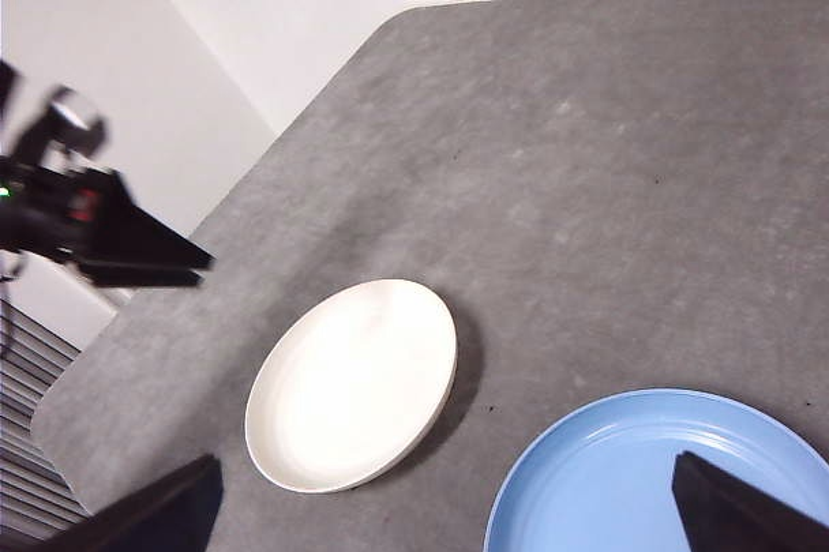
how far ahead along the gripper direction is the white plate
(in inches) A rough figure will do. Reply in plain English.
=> Roughly 14 inches ahead of the tips.
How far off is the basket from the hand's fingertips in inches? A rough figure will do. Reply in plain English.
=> No basket in view, so I can't say.
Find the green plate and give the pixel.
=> I'd need a view that shows the green plate, and this one doesn't.
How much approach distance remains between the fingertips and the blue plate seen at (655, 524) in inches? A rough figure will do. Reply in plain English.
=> Approximately 7 inches.
